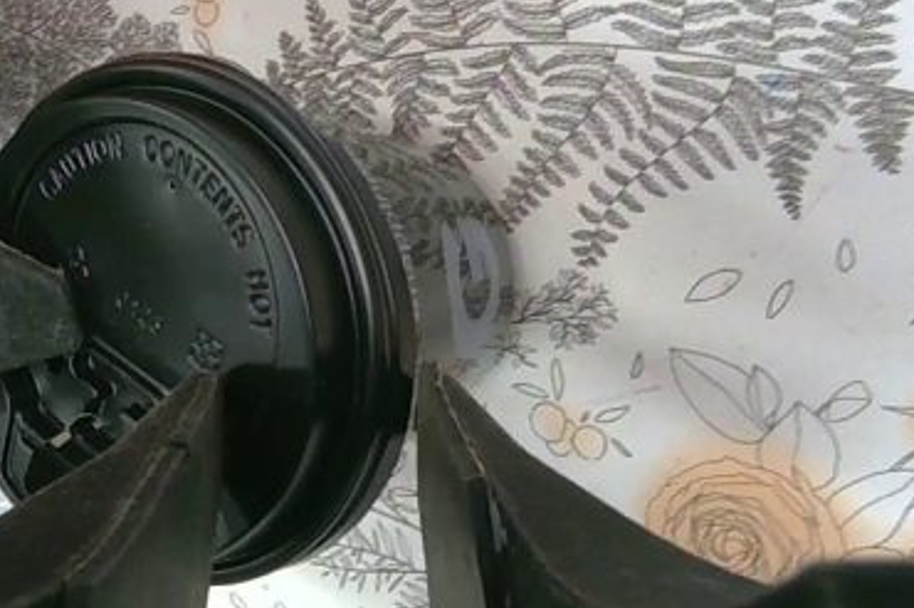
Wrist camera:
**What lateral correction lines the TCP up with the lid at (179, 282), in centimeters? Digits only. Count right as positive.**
-2

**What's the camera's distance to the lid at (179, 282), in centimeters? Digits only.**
16

